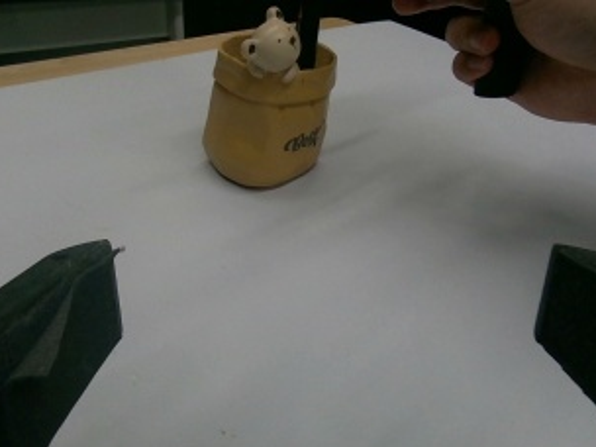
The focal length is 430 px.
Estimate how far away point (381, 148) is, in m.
0.348
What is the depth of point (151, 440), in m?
0.157
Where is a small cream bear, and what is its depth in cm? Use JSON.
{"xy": [275, 40], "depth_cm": 21.7}
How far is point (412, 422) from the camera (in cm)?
17.4
